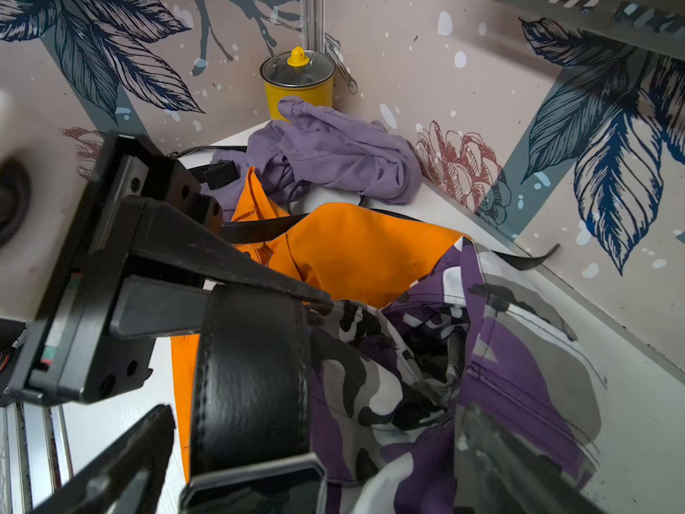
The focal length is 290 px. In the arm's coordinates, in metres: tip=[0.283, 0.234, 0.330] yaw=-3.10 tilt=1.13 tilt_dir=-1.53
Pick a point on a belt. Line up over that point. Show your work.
Belt: at (250, 369)
Going straight down, the gripper lands at: (317, 418)
Gap right in the picture ≈ -0.022 m
Gap up in the picture ≈ 0.010 m
Picture right, in the arm's axes = (cos(yaw), sin(yaw)) = (cos(-3.10), sin(-3.10)) = (-0.999, -0.042)
Picture up, in the arm's axes = (-sin(yaw), cos(yaw)) = (0.042, -0.999)
Move = gap right × picture right + gap up × picture up = -0.022 × (-0.999, -0.042) + 0.010 × (0.042, -0.999) = (0.022, -0.009) m
Target = tip + move = (0.283, 0.234) + (0.022, -0.009) = (0.305, 0.225) m
Distance to move = √(0.022² + (-0.009)²) = 0.024 m
Lined up already (within 0.02 m)? 0.024 ≥ 0.02, so no
